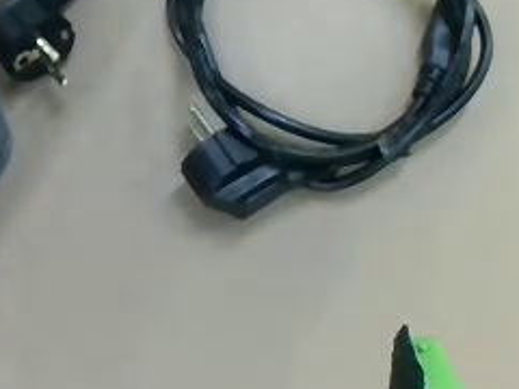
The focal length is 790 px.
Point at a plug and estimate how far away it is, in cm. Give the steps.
Position in the image: (228, 173)
Edge pixels: (203, 199), (245, 142)
Span in the image = sqrt((245 - 203)**2 + (199 - 142)**2) = 71 px
True span ~ 3.1 cm
Distance = focal length * true span / span in the image = 790 * 3.1 / 71 = 34.5 cm
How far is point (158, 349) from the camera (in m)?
0.353
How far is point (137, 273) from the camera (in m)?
0.359
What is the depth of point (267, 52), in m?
0.383
